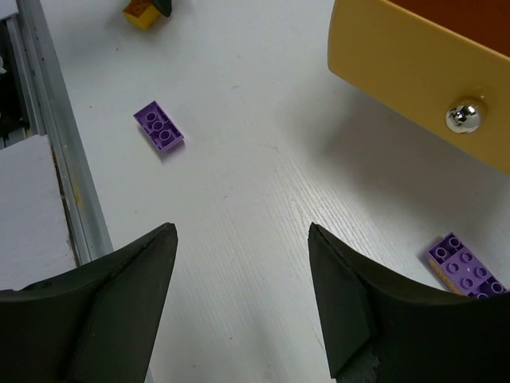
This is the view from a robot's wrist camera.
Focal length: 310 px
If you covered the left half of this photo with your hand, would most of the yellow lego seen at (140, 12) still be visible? no
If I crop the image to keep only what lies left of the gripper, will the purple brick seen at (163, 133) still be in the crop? yes
